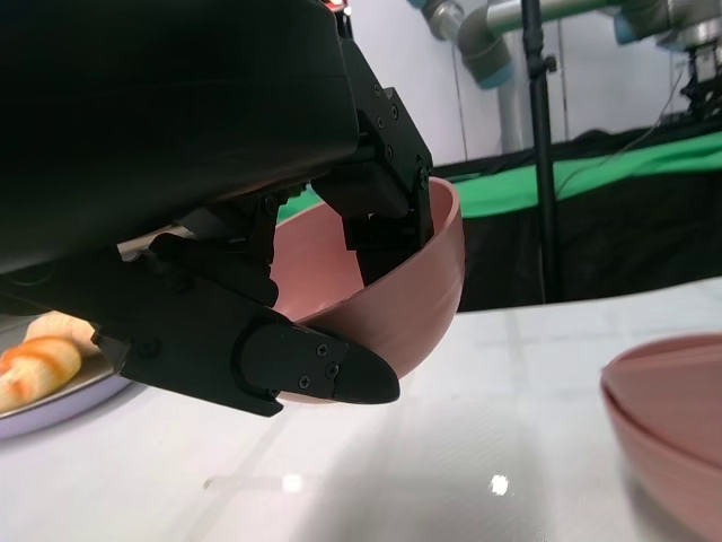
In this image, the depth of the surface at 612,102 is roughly one hundred fifty-nine centimetres.
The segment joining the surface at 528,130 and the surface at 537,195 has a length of ninety-eight centimetres.
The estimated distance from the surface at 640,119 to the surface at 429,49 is eighty centimetres.
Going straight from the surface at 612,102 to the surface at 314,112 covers one hundred eighty-four centimetres.
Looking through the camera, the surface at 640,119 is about one hundred fifty-eight centimetres away.
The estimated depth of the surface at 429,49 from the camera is one hundred sixty-eight centimetres.
